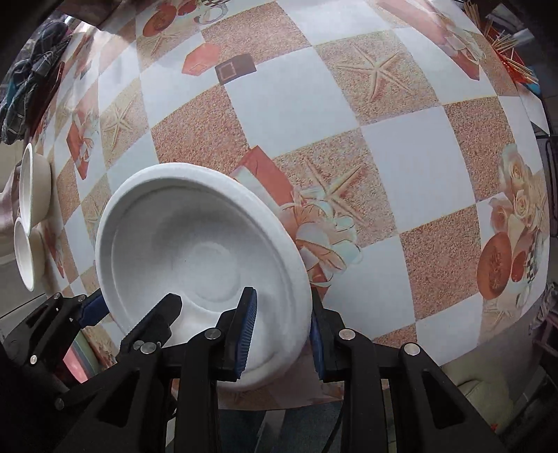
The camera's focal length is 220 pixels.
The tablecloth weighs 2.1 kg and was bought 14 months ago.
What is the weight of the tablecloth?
2.1 kg
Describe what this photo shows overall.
A white round bowl sits on a table covered with a checked cloth in white and tan, decorated with starfish, shells and flowers. Black gripper parts reach in from the bottom and left edges. Two white cup-like objects are at the left edge, with other clutter around the table.
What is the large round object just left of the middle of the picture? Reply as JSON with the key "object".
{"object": "white bowl"}
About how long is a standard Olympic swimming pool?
50 metres
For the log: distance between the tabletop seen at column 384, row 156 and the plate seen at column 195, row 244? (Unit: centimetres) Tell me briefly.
Roughly 12.6 centimetres in a straight line.
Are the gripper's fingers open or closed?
Open
